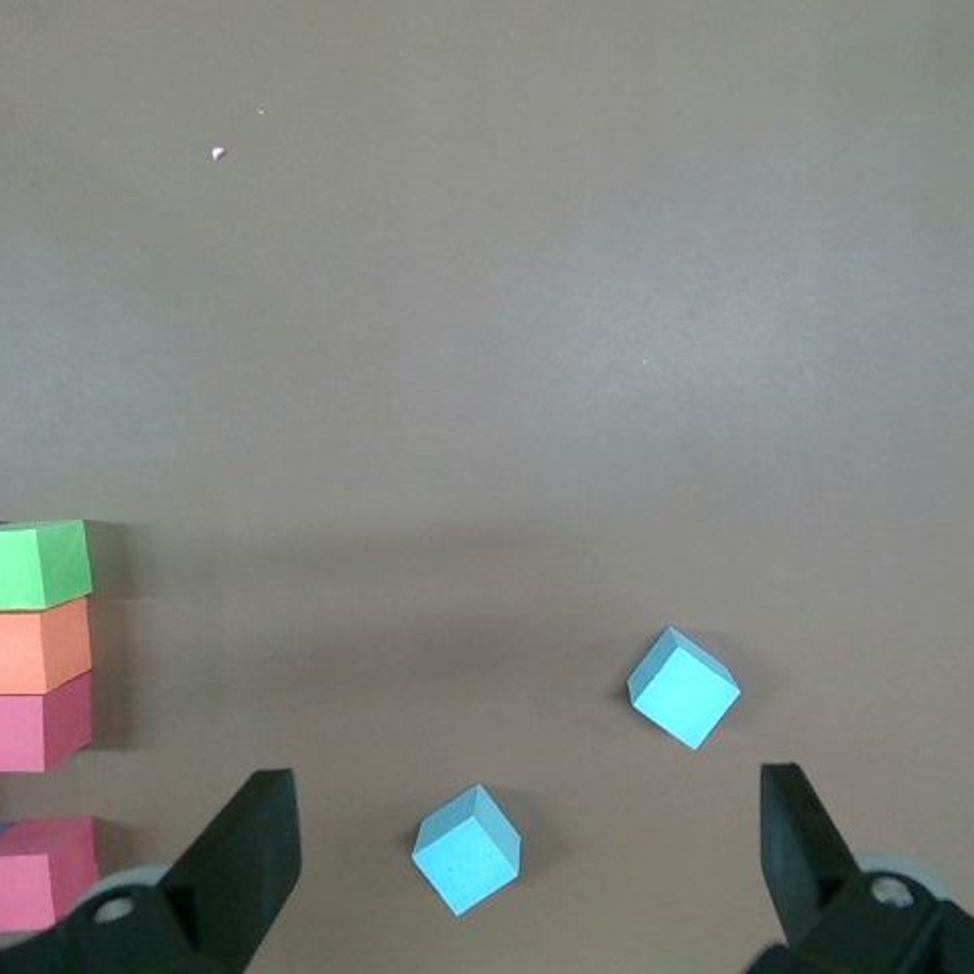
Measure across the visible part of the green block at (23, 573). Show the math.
Real size ~ 6.1 cm
Opposite edges: (20, 525), (26, 608)
Size in the image = sqrt((26 - 20)**2 + (608 - 525)**2) = 83 px
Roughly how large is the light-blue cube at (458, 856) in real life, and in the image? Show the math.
Real size ~ 7.4 cm
Opposite edges: (428, 878), (508, 822)
Size in the image = sqrt((508 - 428)**2 + (878 - 822)**2) = 98 px
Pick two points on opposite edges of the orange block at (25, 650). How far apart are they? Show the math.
Real size ~ 6.0 cm
Opposite edges: (22, 614), (29, 693)
Size in the image = sqrt((29 - 22)**2 + (693 - 614)**2) = 79 px
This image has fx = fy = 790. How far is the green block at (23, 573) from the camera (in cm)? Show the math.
Distance = focal length * real size / size in the image = 790 * 6.1 / 83 = 58.1 cm
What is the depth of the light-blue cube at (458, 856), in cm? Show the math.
Distance = focal length * real size / size in the image = 790 * 7.4 / 98 = 59.7 cm
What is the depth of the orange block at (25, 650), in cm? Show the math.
Distance = focal length * real size / size in the image = 790 * 6.0 / 79 = 60.0 cm
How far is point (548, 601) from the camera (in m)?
0.641
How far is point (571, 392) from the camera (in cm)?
62.5
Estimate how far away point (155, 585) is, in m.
0.634
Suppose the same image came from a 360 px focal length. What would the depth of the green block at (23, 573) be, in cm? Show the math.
Distance = focal length * real size / size in the image = 360 * 6.1 / 83 = 26.5 cm
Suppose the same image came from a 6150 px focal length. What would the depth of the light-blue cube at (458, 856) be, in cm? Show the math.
Distance = focal length * real size / size in the image = 6150 * 7.4 / 98 = 464.4 cm
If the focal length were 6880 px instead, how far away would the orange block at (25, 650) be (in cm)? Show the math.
Distance = focal length * real size / size in the image = 6880 * 6.0 / 79 = 522.5 cm
